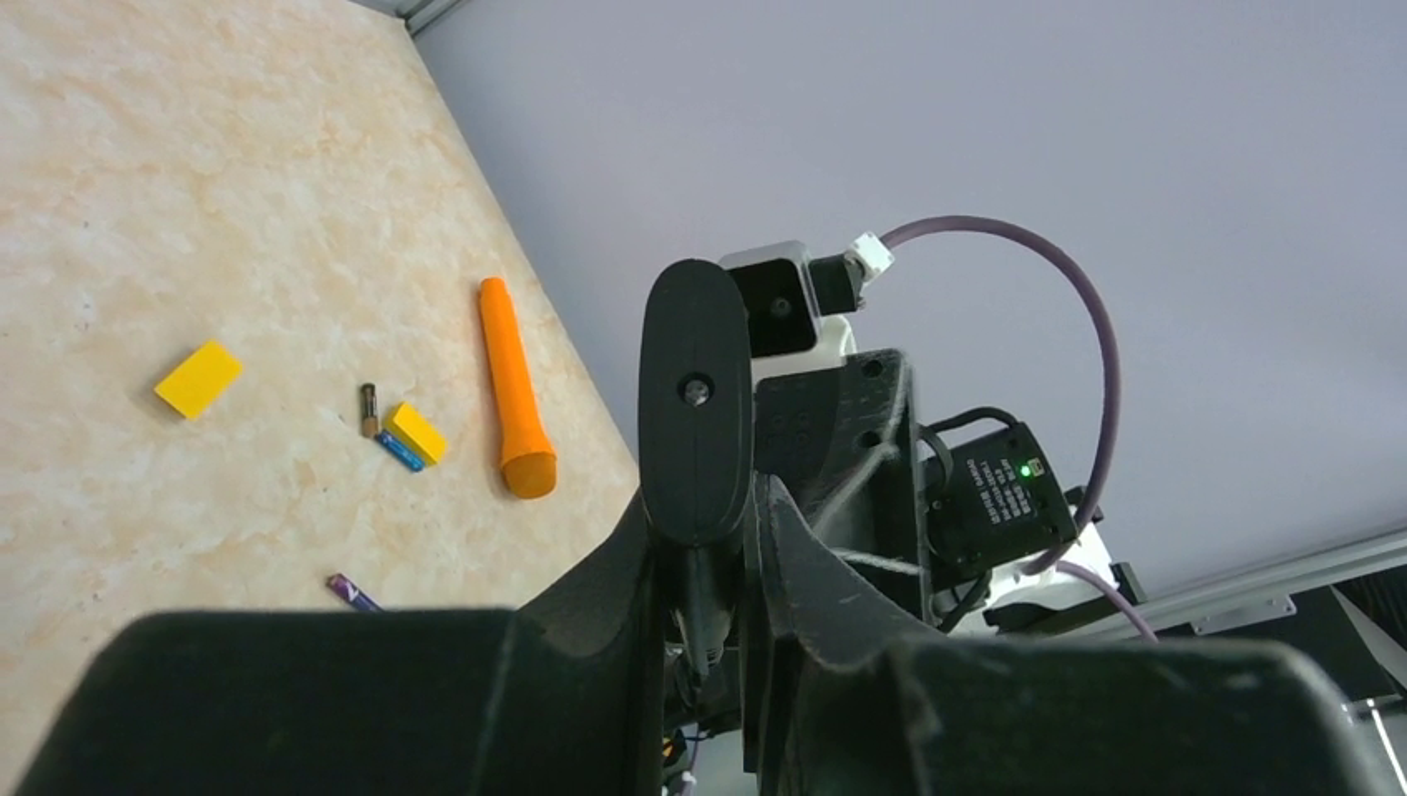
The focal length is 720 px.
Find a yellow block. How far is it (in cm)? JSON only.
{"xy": [208, 372], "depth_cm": 42.0}
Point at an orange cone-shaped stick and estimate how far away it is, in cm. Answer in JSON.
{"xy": [530, 456], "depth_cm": 63.3}
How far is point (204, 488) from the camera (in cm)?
40.6
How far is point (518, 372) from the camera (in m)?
0.679
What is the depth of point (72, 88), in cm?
43.3
